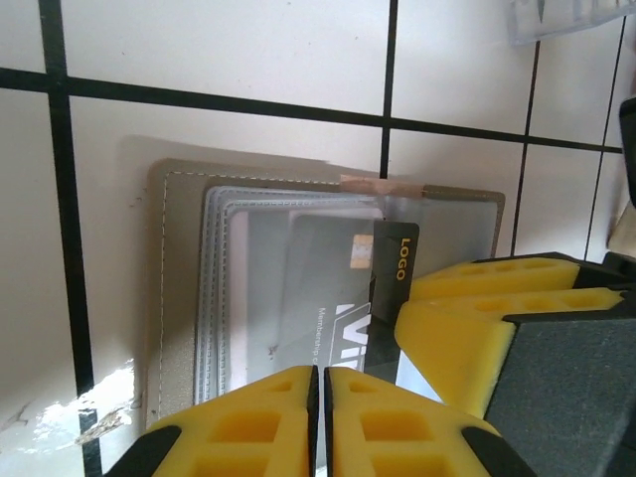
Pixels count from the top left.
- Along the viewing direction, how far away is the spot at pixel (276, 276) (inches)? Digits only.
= 4.5
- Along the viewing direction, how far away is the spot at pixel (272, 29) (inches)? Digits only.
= 4.3
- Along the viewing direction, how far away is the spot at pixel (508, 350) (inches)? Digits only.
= 4.1
